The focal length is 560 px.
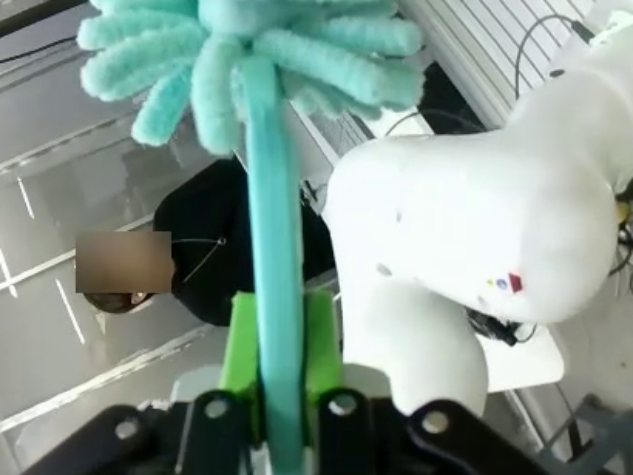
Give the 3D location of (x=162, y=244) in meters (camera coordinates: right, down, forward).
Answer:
(-0.457, 0.024, 1.614)

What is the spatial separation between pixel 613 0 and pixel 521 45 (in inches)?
6.97

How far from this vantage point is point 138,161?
3051 mm

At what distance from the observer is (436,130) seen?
0.862 metres

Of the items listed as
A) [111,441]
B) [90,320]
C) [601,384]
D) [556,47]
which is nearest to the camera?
[111,441]

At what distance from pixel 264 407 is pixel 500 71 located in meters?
0.730

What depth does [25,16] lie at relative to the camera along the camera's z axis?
50.3cm

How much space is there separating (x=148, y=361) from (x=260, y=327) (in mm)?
2822

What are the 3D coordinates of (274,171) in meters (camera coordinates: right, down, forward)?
(-0.009, -0.014, 0.114)

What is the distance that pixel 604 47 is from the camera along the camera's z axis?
44.2cm

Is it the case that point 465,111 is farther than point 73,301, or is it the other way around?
point 73,301

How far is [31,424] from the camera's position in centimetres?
245.0

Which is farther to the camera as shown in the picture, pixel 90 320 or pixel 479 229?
pixel 90 320

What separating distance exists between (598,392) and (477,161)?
1935mm

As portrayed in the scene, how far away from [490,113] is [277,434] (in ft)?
2.526

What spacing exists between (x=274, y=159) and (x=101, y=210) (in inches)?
119.49

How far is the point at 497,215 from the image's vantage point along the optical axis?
339 millimetres

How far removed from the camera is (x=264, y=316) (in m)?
0.117

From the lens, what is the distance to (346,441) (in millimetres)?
94

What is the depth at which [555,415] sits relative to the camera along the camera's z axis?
2087 millimetres

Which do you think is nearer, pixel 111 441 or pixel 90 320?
pixel 111 441

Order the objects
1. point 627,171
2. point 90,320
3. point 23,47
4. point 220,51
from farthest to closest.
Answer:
point 23,47
point 90,320
point 627,171
point 220,51

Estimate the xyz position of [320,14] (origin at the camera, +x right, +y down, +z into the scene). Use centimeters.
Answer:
(0.1, -4.9, 11.6)
